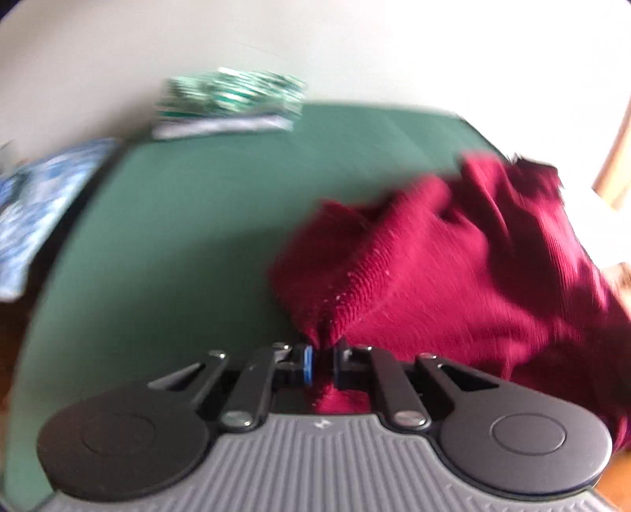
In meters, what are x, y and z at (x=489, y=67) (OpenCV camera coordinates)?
(0.437, -0.525, 0.567)

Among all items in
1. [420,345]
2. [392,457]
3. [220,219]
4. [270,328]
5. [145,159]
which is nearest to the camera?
[392,457]

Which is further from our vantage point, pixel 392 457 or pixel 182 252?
pixel 182 252

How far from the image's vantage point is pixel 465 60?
21.90 inches

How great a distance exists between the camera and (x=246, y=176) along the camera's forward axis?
15.34 inches

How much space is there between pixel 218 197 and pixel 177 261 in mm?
112

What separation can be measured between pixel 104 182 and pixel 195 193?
196mm

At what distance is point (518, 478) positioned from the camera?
0.036 m

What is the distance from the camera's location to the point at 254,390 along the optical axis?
0.236ft

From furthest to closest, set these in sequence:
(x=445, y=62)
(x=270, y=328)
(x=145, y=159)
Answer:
(x=445, y=62) > (x=145, y=159) > (x=270, y=328)

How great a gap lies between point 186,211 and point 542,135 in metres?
1.053

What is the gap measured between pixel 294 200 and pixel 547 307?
0.992ft

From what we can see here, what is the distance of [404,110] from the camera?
2.171ft

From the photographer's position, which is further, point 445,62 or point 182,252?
point 445,62

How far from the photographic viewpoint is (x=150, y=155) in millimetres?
426

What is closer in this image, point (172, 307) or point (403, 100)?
point (172, 307)

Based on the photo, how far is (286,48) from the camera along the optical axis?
1.704 feet

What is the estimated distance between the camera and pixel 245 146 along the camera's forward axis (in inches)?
17.82

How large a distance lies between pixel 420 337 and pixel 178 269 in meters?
0.233

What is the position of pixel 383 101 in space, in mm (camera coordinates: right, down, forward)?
(140, -401, 639)

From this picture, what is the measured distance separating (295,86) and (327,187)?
0.838 feet

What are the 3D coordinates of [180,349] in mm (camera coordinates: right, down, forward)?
(-122, 71, 218)

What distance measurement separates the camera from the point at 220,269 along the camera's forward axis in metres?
0.278
